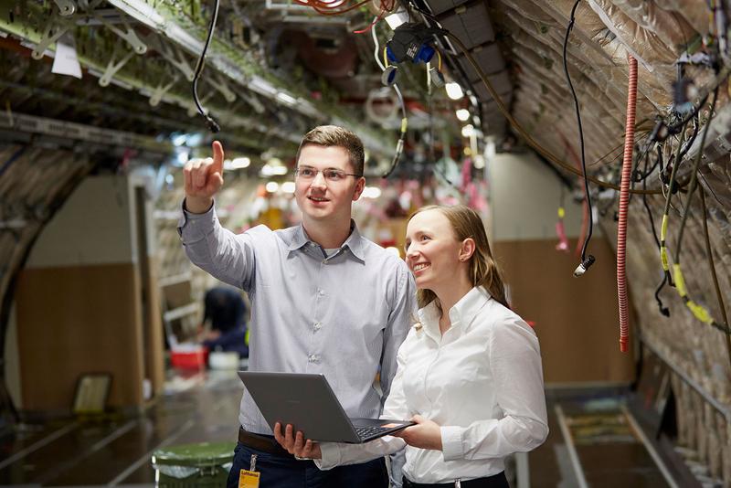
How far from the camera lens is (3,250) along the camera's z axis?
981cm

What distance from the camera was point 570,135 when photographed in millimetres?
6090

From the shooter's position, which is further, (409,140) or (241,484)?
(409,140)

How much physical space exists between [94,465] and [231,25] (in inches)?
166

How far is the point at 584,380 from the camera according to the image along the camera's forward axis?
10.1 m

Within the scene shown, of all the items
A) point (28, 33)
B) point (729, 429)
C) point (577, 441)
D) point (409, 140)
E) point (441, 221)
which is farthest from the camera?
point (409, 140)

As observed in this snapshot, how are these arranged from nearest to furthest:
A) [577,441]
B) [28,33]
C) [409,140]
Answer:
[28,33] < [577,441] < [409,140]

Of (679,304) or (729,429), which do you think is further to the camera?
(679,304)

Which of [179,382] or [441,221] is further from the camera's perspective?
[179,382]

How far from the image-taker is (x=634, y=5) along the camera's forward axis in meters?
2.18

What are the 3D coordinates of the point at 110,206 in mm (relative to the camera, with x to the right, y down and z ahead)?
(-2872, -426, 10516)

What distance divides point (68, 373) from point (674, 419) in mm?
6480

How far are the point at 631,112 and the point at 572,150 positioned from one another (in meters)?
4.30

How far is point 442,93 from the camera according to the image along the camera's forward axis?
621 cm

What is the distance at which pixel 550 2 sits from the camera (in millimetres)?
2783

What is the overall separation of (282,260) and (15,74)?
432 centimetres

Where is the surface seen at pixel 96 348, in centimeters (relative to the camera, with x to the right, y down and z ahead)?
(-303, 118, 1052)

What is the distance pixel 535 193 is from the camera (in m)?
10.2

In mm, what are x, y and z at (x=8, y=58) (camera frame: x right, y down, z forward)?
(-2390, -1245, 6262)

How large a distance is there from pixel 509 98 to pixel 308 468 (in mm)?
3801

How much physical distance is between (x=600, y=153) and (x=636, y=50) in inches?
125

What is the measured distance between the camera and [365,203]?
1788cm

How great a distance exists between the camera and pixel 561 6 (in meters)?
2.81
